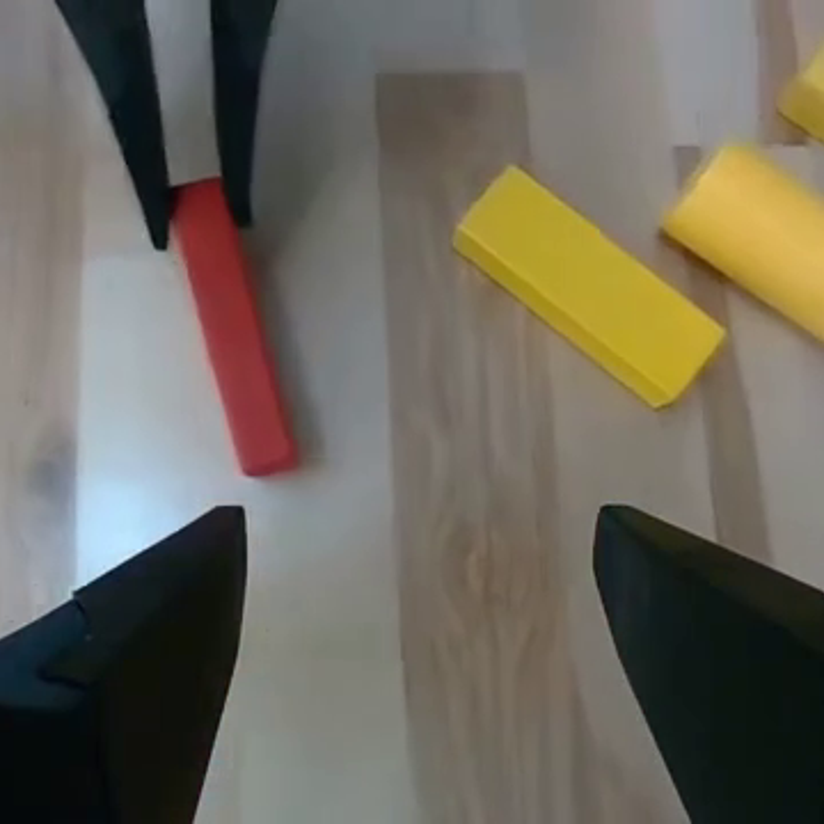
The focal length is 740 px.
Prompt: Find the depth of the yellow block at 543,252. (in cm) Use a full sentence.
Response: From the viewpoint of this photo, the yellow block at 543,252 is 20.2 cm away.

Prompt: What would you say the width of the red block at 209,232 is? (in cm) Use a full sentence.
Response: Side to side, the width of the red block at 209,232 is about 1.4 cm.

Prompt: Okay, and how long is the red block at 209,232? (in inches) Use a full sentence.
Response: Judging from the image, the red block at 209,232 is about 3.0 in long.

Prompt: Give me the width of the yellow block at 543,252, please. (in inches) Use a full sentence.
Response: The estimated width of the yellow block at 543,252 is 1.1 in.

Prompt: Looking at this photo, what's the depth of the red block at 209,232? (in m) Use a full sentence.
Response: The range from the camera to the red block at 209,232 is 0.187 m.

